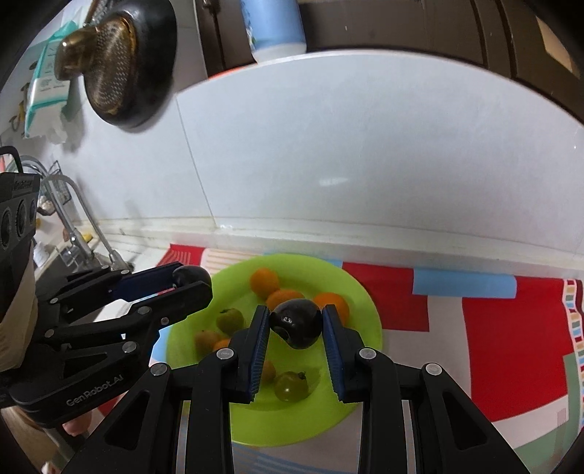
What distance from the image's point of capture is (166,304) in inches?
4.25

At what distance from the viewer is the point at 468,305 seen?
19.6 centimetres

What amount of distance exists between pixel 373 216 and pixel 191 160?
23.6 centimetres

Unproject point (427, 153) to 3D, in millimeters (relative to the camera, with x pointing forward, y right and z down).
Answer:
(170, 124, -91)

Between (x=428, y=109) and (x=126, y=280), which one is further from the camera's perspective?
(x=428, y=109)

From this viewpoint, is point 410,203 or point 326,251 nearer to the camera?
point 410,203

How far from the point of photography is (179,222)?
33.8cm

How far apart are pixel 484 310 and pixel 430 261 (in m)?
0.093

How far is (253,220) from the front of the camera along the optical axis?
29.0 cm

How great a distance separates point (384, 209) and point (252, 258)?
171 mm

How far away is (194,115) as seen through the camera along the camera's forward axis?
209mm

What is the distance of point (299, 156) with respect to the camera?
0.215 meters

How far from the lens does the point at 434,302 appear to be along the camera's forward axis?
212mm

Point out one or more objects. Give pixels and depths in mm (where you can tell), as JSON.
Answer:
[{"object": "blue bottle", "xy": [274, 28]}, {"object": "tap", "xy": [70, 228]}, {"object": "lime-green plate", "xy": [358, 291], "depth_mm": 222}, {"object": "dark pan", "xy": [123, 69]}]

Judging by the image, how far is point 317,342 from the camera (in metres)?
0.200

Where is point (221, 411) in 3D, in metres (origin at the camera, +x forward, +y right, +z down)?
(0.048, -0.020, 0.044)

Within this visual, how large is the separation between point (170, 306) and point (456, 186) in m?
0.261

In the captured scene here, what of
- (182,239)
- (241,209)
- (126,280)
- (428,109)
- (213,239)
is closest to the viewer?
(126,280)
